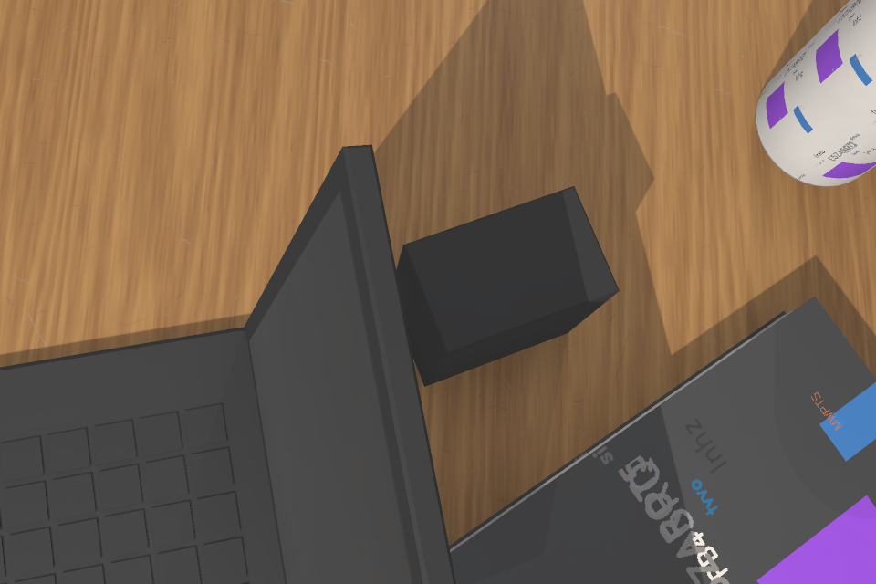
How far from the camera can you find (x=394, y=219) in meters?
0.469

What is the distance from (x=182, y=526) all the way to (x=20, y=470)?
7.1cm

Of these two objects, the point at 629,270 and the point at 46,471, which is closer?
the point at 46,471

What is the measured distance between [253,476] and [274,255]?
10.3cm

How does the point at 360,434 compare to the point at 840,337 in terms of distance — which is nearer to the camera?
the point at 360,434

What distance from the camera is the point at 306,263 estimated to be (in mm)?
307

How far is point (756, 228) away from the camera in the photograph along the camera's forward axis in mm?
489

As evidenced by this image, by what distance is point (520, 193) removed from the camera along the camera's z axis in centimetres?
48.0

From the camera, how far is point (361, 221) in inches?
9.84

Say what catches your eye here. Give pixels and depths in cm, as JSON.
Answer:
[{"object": "box", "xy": [501, 284], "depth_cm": 37.8}]

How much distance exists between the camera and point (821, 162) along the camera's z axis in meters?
0.470

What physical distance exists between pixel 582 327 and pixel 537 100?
11.6 cm

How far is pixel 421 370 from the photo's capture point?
444mm

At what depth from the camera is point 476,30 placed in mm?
498

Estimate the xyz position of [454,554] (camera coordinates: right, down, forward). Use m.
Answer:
(0.007, 0.107, 0.405)

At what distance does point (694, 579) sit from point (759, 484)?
0.165 ft

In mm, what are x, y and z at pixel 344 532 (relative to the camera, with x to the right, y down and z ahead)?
(-28, 73, 299)

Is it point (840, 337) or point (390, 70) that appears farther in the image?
point (390, 70)
